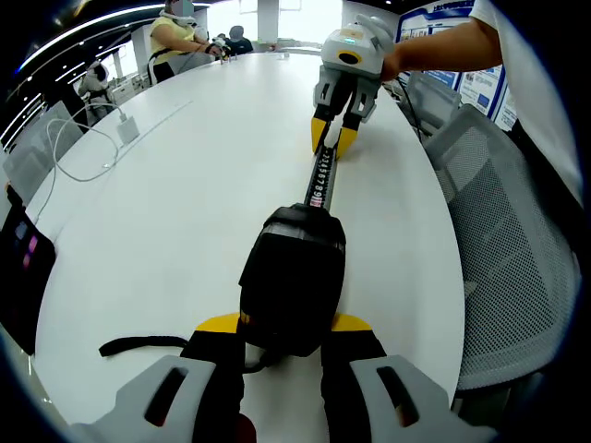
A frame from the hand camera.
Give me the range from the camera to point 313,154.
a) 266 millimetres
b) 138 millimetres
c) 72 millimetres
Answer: a)
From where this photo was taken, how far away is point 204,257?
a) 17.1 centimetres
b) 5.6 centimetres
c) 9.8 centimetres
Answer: a)
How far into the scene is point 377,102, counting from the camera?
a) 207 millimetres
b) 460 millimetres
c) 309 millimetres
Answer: b)
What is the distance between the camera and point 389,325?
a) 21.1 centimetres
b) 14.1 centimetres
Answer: b)
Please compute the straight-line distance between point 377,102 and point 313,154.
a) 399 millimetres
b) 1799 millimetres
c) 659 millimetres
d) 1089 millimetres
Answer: a)
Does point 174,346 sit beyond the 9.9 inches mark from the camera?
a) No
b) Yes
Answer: a)
